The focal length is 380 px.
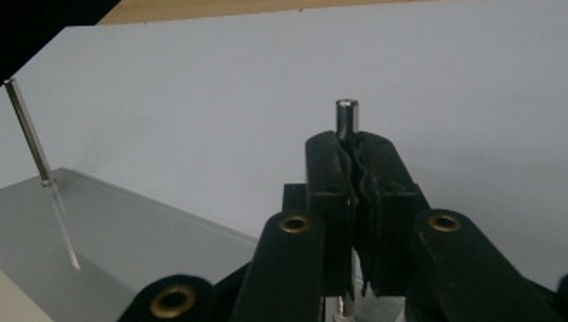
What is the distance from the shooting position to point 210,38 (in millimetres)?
294

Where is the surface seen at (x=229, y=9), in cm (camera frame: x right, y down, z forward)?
(-5.1, -14.4, 35.4)

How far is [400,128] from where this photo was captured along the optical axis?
0.515 feet

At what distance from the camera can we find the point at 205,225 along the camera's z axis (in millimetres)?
179

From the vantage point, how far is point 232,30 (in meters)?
0.28

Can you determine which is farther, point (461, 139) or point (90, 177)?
point (90, 177)

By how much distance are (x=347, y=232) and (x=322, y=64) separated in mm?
148

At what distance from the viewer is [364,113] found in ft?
0.57

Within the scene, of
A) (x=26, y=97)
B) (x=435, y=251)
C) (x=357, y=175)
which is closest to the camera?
(x=435, y=251)

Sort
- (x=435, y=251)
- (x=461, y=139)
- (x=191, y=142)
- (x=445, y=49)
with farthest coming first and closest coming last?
1. (x=191, y=142)
2. (x=445, y=49)
3. (x=461, y=139)
4. (x=435, y=251)

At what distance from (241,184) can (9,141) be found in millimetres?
285

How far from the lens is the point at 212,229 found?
0.18 m

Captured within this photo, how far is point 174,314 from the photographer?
0.183 ft

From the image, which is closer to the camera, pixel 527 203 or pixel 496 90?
pixel 527 203

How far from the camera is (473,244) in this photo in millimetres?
63

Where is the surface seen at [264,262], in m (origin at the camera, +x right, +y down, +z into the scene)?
(-0.003, 0.016, 0.063)

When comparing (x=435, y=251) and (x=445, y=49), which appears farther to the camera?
(x=445, y=49)

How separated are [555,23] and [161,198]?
204 mm

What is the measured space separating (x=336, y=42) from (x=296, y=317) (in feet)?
0.62

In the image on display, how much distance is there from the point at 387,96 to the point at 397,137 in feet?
0.09

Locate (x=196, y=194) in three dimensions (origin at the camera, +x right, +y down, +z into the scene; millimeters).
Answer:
(-43, 17, 194)

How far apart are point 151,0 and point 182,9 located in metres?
0.09

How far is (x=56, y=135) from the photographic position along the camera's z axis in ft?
1.03
